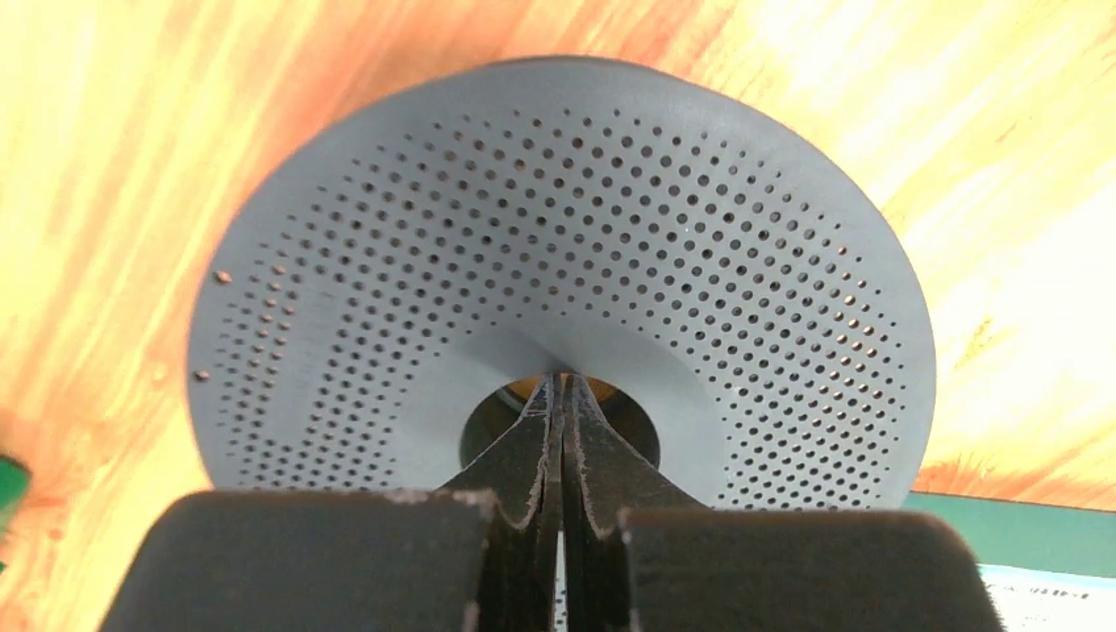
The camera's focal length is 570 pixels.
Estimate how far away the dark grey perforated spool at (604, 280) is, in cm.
13.2
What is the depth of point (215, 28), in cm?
16.7
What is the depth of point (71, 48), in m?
0.17
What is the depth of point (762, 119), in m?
0.12
